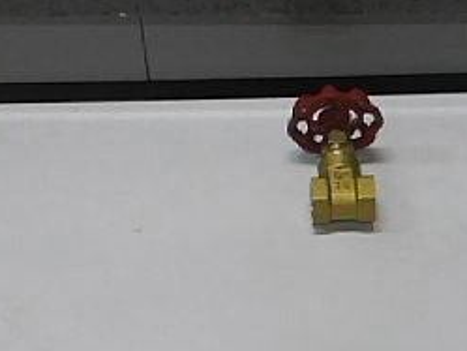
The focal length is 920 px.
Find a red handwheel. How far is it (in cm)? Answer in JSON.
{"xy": [329, 109], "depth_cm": 49.8}
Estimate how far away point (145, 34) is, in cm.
53.0
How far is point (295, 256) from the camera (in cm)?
46.9
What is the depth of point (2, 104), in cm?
55.1
